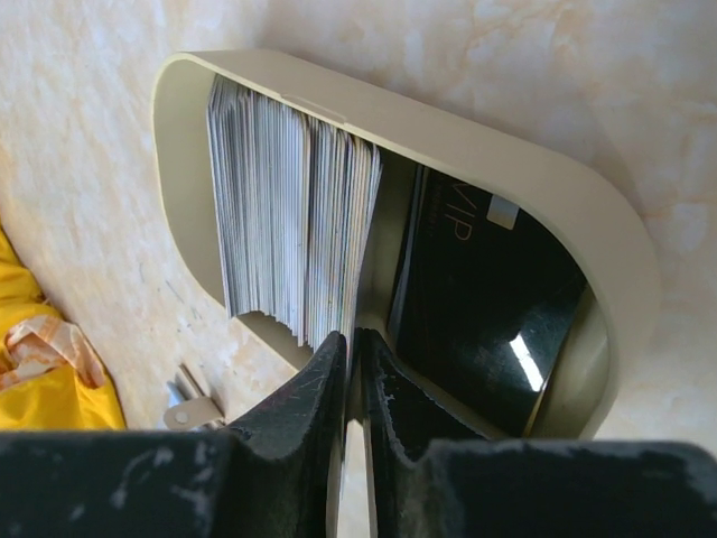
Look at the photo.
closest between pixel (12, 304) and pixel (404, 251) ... pixel (404, 251)
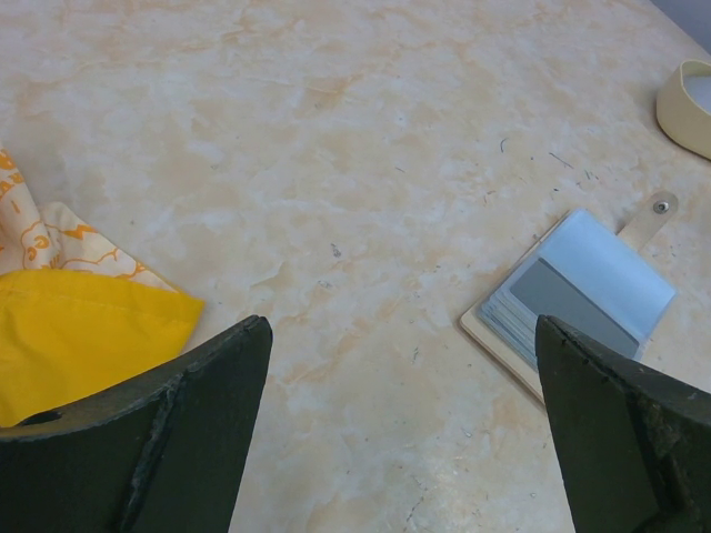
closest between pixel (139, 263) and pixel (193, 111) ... pixel (139, 263)
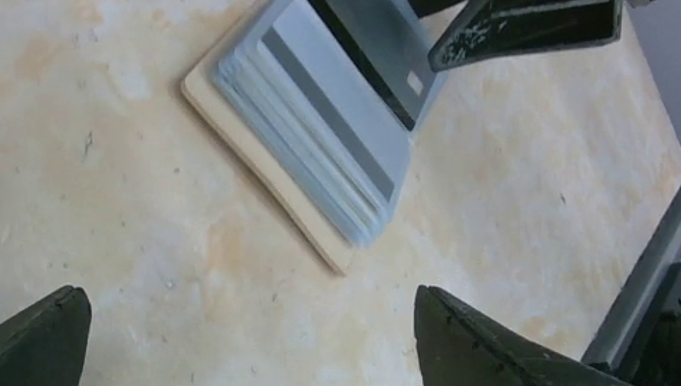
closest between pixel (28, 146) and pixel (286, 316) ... pixel (28, 146)
